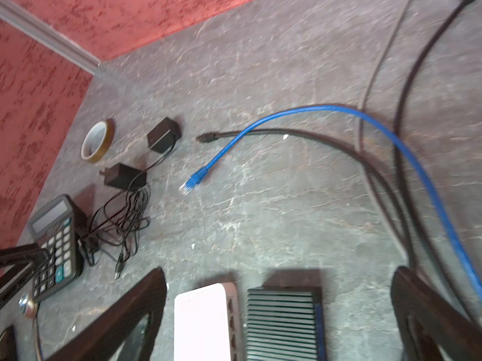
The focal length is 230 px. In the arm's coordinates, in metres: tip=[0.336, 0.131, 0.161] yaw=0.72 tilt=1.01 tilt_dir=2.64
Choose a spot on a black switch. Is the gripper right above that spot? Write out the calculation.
Black switch: pixel (282, 323)
Going straight down, the gripper lands at: (352, 274)
Gap right in the image ≈ -0.059 m
Gap up in the image ≈ -0.036 m
Image right, in the arm's axes = (cos(yaw), sin(yaw)) = (cos(0.72), sin(0.72)) = (0.752, 0.659)
Image up, in the arm's axes = (-sin(yaw), cos(yaw)) = (-0.659, 0.752)
Move = gap right × image right + gap up × image up = -0.059 × (0.752, 0.659) + (-0.036) × (-0.659, 0.752) = (-0.021, -0.066) m
Goal = tip + move = (0.336, 0.131) + (-0.021, -0.066) = (0.315, 0.065) m
Length of the move = √((-0.021)² + (-0.066)²) = 0.069 m
Lined up (within 0.02 m)? 0.069 ≥ 0.02, so no
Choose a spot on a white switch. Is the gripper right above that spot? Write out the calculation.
White switch: pixel (205, 323)
Going straight down, the gripper lands at: (352, 274)
Gap right in the image ≈ -0.150 m
Gap up in the image ≈ -0.042 m
Image right, in the arm's axes = (cos(yaw), sin(yaw)) = (cos(0.72), sin(0.72)) = (0.752, 0.659)
Image up, in the arm's axes = (-sin(yaw), cos(yaw)) = (-0.659, 0.752)
Move = gap right × image right + gap up × image up = -0.150 × (0.752, 0.659) + (-0.042) × (-0.659, 0.752) = (-0.085, -0.130) m
Goal = tip + move = (0.336, 0.131) + (-0.085, -0.130) = (0.251, 0.001) m
Length of the move = √((-0.085)² + (-0.130)²) = 0.155 m
Lined up (within 0.02 m)? 0.155 ≥ 0.02, so no
